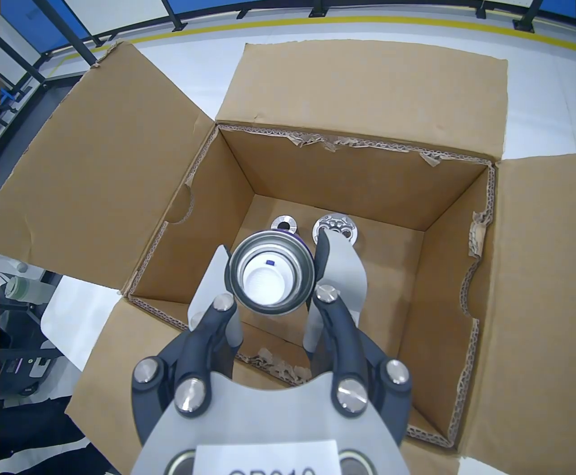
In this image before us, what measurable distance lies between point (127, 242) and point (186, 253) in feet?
0.242

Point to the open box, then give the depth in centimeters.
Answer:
[351,184], 28.5 centimeters

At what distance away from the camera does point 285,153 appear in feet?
0.912

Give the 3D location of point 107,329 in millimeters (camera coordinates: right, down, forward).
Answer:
(-165, 84, 203)

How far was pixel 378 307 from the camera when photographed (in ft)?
0.983

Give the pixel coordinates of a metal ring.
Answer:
(283, 223)

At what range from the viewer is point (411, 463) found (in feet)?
0.420

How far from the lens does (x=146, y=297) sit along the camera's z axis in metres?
0.242

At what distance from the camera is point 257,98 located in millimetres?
263

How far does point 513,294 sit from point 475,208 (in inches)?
3.22

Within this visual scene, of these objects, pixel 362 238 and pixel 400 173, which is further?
pixel 362 238

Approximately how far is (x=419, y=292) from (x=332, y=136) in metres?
0.219

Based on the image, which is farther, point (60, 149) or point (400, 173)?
point (400, 173)

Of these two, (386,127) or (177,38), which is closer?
(386,127)

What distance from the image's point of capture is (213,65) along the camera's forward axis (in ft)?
5.718

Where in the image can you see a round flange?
[335, 231]

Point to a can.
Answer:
[272, 275]

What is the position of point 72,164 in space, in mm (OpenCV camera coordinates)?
(-183, -67, 180)

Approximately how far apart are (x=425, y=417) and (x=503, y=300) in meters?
0.115

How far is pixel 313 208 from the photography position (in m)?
0.374

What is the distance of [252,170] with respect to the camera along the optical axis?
0.345 m
